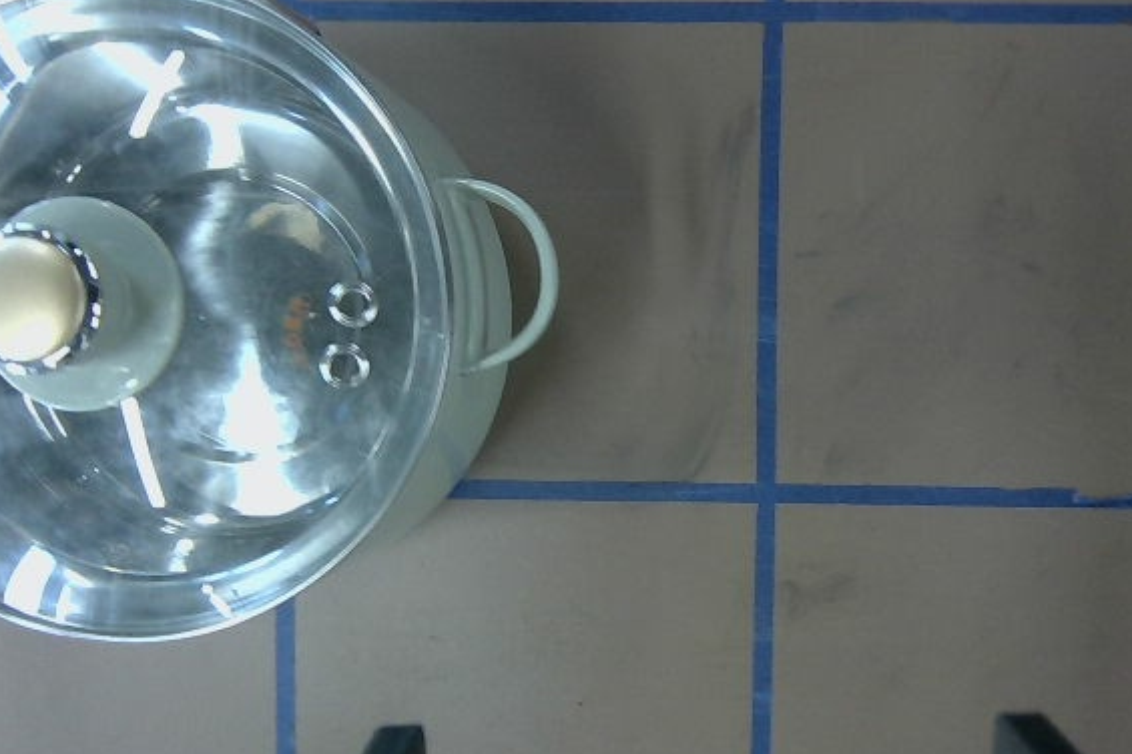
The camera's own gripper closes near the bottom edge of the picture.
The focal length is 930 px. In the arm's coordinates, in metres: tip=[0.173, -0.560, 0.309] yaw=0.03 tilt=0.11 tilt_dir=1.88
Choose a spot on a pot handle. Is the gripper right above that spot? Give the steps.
Pot handle: pixel (498, 195)
Going straight down, the gripper lands at: (680, 517)
Gap right in the picture ≈ -0.068 m
Gap up in the picture ≈ 0.136 m
Picture right, in the arm's axes = (cos(yaw), sin(yaw)) = (cos(0.03), sin(0.03)) = (1.000, 0.030)
Picture up, in the arm's axes = (-sin(yaw), cos(yaw)) = (-0.030, 1.000)
Move = gap right · picture right + gap up · picture up = -0.068 · (1.000, 0.030) + 0.136 · (-0.030, 1.000) = (-0.072, 0.134) m
New position = tip + move = (0.173, -0.560) + (-0.072, 0.134) = (0.101, -0.426) m
Length of the move = √((-0.072)² + 0.134²) = 0.152 m
Lined up (within 0.02 m)? 0.152 ≥ 0.02, so no
